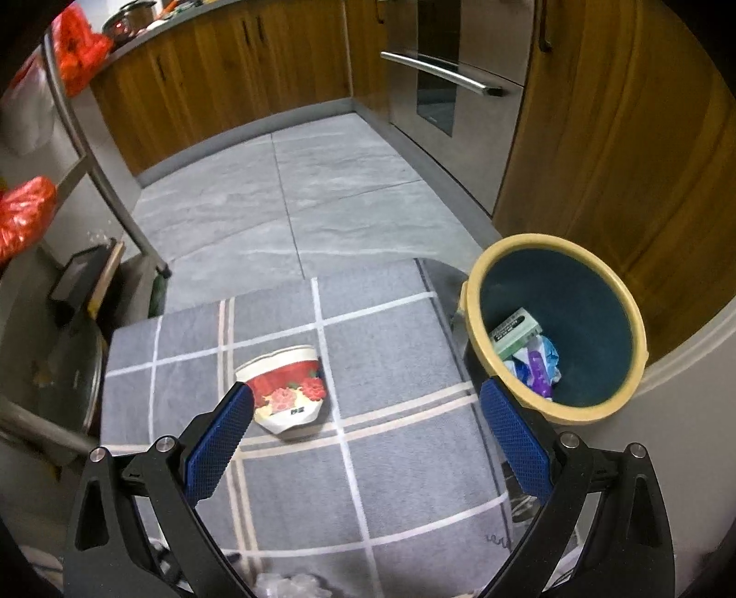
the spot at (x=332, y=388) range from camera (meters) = 0.283
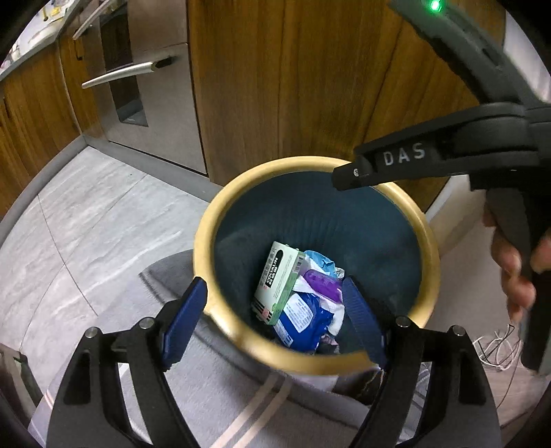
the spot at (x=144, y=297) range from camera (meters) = 0.183
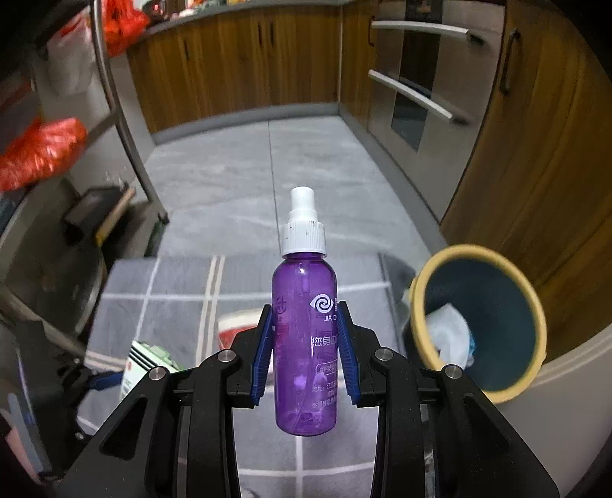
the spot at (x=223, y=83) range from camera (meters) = 1.007
